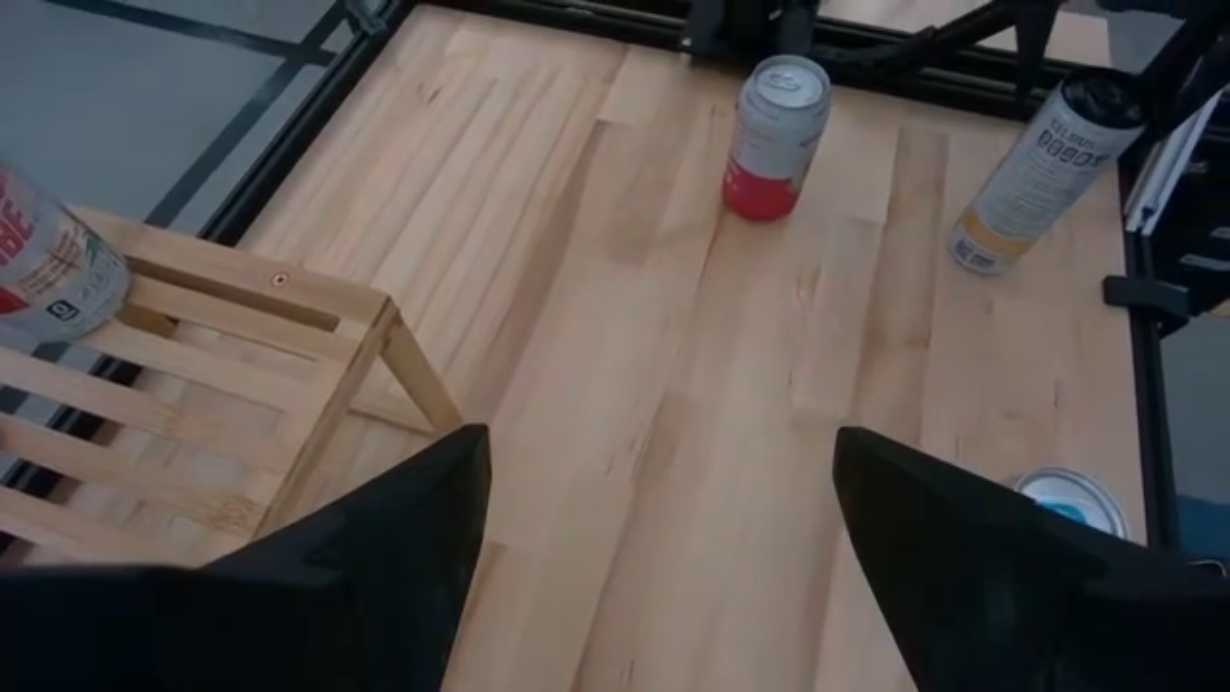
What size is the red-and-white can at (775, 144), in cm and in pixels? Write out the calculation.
Physical size ≈ 12.6 cm
Edges: (761, 219), (793, 57)
Size in pixels = √((793 − 761)² + (219 − 57)²) = 165 px
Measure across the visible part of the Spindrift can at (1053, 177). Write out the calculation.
Physical size ≈ 5.5 cm
Edges: (1016, 143), (1077, 199)
Size in pixels = √((1077 − 1016)² + (199 − 143)²) = 83 px
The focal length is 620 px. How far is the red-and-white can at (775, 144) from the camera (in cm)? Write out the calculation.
Depth = focal length × physical size / size in pixels = 620 × 12.6 / 165 = 47.3 cm
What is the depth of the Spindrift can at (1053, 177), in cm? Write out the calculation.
Depth = focal length × physical size / size in pixels = 620 × 5.5 / 83 = 41.1 cm
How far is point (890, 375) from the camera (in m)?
0.472
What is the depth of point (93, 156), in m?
1.701
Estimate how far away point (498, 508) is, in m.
0.424
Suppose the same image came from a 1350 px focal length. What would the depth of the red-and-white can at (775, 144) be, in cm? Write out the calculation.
Depth = focal length × physical size / size in pixels = 1350 × 12.6 / 165 = 103.1 cm
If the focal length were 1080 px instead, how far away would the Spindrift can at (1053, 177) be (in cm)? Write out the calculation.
Depth = focal length × physical size / size in pixels = 1080 × 5.5 / 83 = 71.6 cm
